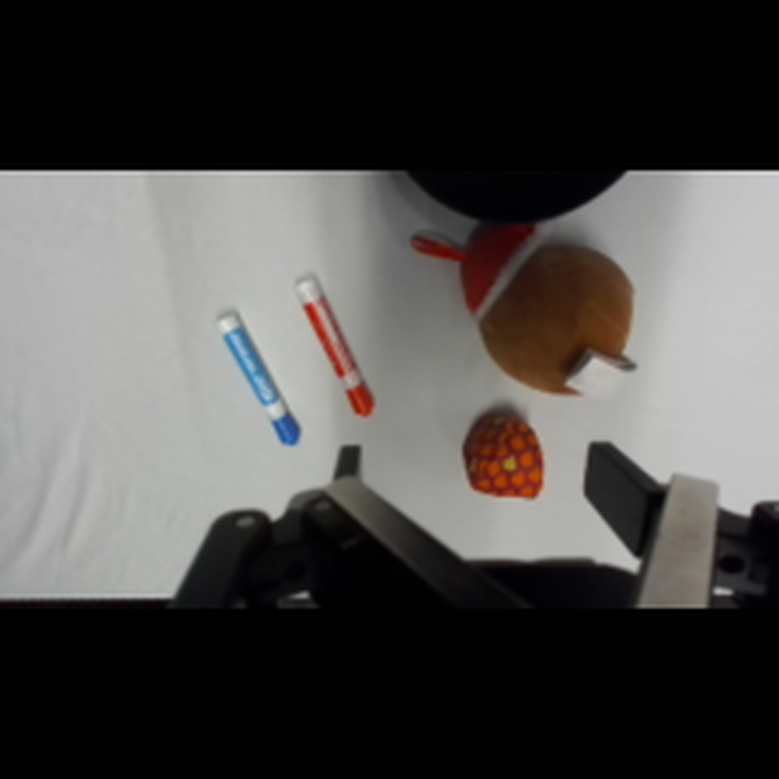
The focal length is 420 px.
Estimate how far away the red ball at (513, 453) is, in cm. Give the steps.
Physical size: about 6.0 cm
Opposite edges: (464, 453), (540, 453)
Size in pixels = 540 - 464 = 76 px
Depth = focal length * physical size / size in pixels = 420 * 6.0 / 76 = 33.2 cm
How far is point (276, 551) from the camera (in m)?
0.10
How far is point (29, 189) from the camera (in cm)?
31.7
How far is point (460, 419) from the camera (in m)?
0.38
